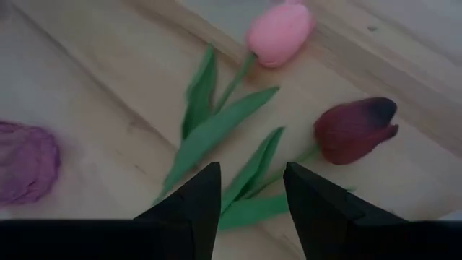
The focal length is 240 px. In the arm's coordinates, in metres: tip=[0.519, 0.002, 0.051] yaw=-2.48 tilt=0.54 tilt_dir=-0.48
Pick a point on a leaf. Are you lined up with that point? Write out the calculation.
Leaf: at (253, 172)
Going straight down, the gripper lands at: (267, 167)
Error right in the image: about -0.010 m
Error up in the image: about -0.003 m
Image right, in the arm's axes = (cos(yaw), sin(yaw)) = (cos(-2.48), sin(-2.48)) = (-0.789, -0.614)
Image up, in the arm's axes = (-sin(yaw), cos(yaw)) = (0.614, -0.789)
Move = error right * image right + error up * image up = -0.010 * (-0.789, -0.614) + (-0.003) * (0.614, -0.789) = (0.006, 0.009) m
Target = tip + move = (0.519, 0.002) + (0.006, 0.009) = (0.525, 0.011) m
Length of the move = sqrt(0.006^2 + 0.009^2) = 0.011 m
Lined up (within 0.02 m)? 0.011 < 0.02, so yes
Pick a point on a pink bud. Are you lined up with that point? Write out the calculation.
Pink bud: at (279, 31)
Going straight down, the gripper lands at: (267, 167)
Error right in the image: about 0.010 m
Error up in the image: about 0.090 m
Image right, in the arm's axes = (cos(yaw), sin(yaw)) = (cos(-2.48), sin(-2.48)) = (-0.789, -0.614)
Image up, in the arm's axes = (-sin(yaw), cos(yaw)) = (0.614, -0.789)
Move = error right * image right + error up * image up = 0.010 * (-0.789, -0.614) + 0.090 * (0.614, -0.789) = (0.047, -0.077) m
Target = tip + move = (0.519, 0.002) + (0.047, -0.077) = (0.566, -0.075) m
Length of the move = sqrt(0.047^2 + (-0.077)^2) = 0.090 m
Lined up (within 0.02 m)? 0.090 >= 0.02, so no
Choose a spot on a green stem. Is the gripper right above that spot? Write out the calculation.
Green stem: at (250, 58)
Going straight down, the gripper lands at: (267, 167)
Error right in the image: about -0.011 m
Error up in the image: about 0.078 m
Image right, in the arm's axes = (cos(yaw), sin(yaw)) = (cos(-2.48), sin(-2.48)) = (-0.789, -0.614)
Image up, in the arm's axes = (-sin(yaw), cos(yaw)) = (0.614, -0.789)
Move = error right * image right + error up * image up = -0.011 * (-0.789, -0.614) + 0.078 * (0.614, -0.789) = (0.057, -0.055) m
Target = tip + move = (0.519, 0.002) + (0.057, -0.055) = (0.576, -0.053) m
Length of the move = sqrt(0.057^2 + (-0.055)^2) = 0.079 m
Lined up (within 0.02 m)? 0.079 >= 0.02, so no
